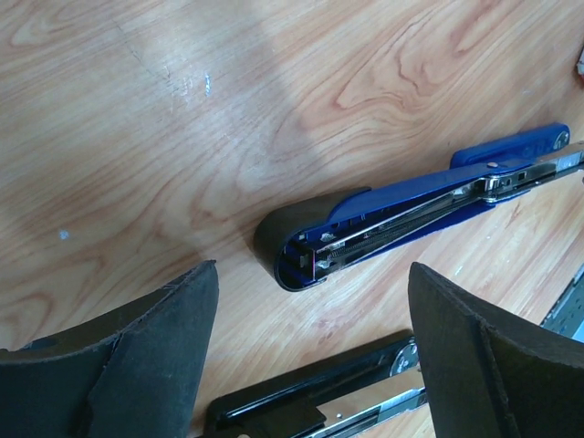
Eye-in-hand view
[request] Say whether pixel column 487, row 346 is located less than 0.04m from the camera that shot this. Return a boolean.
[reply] False
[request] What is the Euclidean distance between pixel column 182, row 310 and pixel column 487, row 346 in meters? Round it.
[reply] 0.08
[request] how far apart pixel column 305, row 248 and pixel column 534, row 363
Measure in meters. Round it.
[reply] 0.09
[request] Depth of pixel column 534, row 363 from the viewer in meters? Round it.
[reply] 0.06
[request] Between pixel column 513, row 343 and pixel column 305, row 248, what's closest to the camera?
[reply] pixel column 513, row 343
